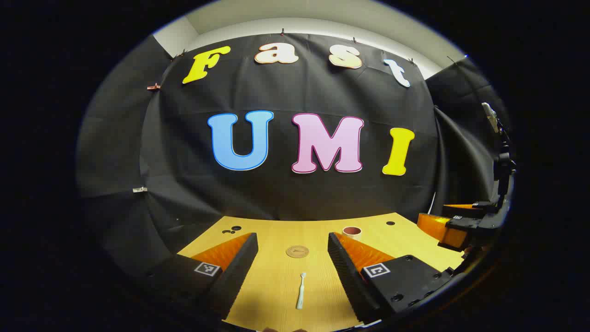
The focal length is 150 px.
Q: Give me the range from the camera to the surface at (x=179, y=201). (Unit: centimeters)
A: 60.3 cm, roughly.
Q: Find the distance between the surface at (x=186, y=174) and the surface at (x=181, y=218). (Unit: centimeters)
A: roughly 28.5 cm
Q: Which is the closer of the two, the surface at (x=201, y=229) or the surface at (x=296, y=260)?
A: The surface at (x=296, y=260) sits closer.
Q: How far off is the surface at (x=260, y=199) from whoever took this picture, in centimeters?
A: About 73.0 cm from the camera.
Q: If I'm looking through this camera, how far away is the surface at (x=181, y=218), in centimeters?
A: 59.5 cm.
Q: depth of the surface at (x=197, y=151)
(Unit: centimeters)
A: Around 63.3 cm.
